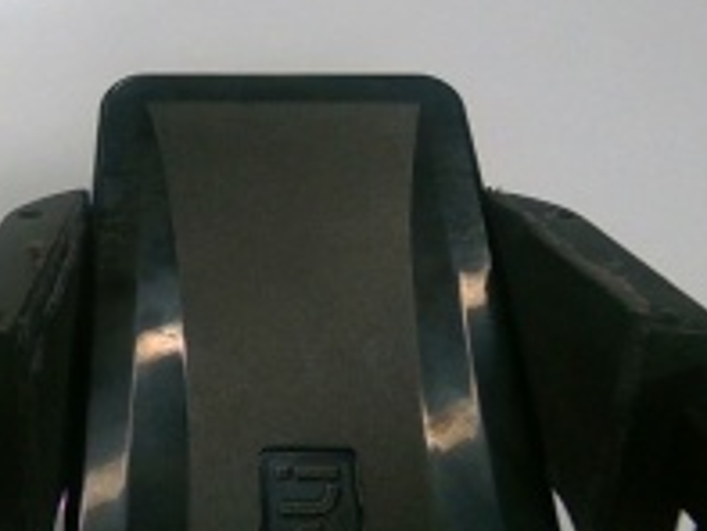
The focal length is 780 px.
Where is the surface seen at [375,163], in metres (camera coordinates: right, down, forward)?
(0.002, -0.013, 0.098)

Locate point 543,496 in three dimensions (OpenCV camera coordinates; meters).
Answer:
(0.018, 0.023, 0.083)

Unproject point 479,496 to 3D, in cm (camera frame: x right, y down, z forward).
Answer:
(1.2, 2.2, 8.0)

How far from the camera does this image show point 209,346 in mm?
82

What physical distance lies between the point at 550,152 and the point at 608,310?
11.5 cm

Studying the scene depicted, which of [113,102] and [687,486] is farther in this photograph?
[113,102]

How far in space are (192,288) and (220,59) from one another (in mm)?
110

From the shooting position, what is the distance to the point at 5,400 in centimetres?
6.6

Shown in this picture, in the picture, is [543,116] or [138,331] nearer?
[138,331]

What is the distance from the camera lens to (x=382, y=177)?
0.320ft

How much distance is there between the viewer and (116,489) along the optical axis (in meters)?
0.07

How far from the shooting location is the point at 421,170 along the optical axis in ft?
0.33

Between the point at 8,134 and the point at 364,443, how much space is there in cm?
11.7

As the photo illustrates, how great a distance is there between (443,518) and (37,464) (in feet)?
0.13

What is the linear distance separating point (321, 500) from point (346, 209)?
3.5 centimetres

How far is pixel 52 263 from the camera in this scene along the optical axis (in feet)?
0.26

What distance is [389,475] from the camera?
78 millimetres

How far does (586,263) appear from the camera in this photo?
3.29 inches

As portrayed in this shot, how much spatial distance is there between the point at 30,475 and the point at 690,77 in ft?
0.64

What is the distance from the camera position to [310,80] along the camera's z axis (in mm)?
103

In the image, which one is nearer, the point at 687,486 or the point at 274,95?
the point at 687,486

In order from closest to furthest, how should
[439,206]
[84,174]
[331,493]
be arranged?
[331,493] → [439,206] → [84,174]

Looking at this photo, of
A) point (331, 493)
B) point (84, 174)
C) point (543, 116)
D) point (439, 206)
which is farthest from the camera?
point (543, 116)
